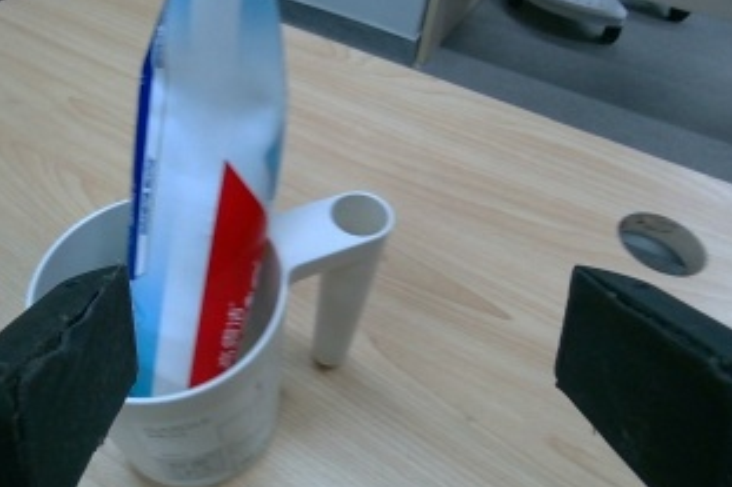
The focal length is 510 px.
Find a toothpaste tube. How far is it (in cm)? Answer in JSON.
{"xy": [210, 99], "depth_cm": 13.4}
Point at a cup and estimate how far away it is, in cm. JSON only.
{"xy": [191, 436], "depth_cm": 15.3}
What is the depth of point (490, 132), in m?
0.359
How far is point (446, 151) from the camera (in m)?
0.345
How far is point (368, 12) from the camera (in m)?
1.493
